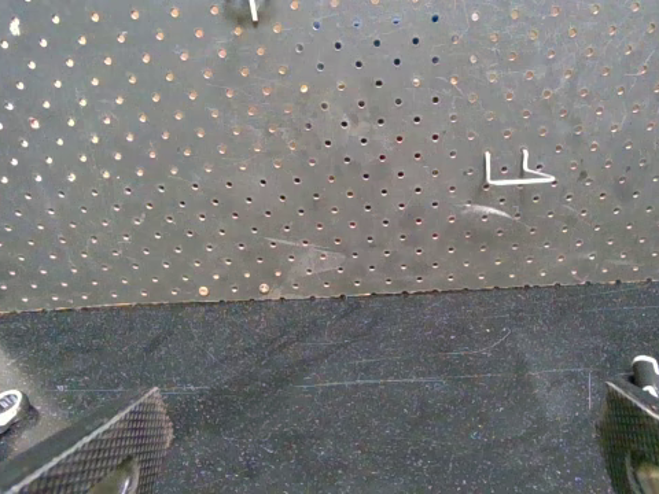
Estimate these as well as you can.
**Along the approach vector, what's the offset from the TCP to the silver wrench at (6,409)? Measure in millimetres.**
120mm

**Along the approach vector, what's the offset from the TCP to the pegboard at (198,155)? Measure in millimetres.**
241mm

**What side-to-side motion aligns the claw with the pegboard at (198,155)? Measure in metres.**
left: 0.143m

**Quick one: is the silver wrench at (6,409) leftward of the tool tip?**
yes

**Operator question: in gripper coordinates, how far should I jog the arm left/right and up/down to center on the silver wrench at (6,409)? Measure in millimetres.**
left: 242mm, down: 144mm

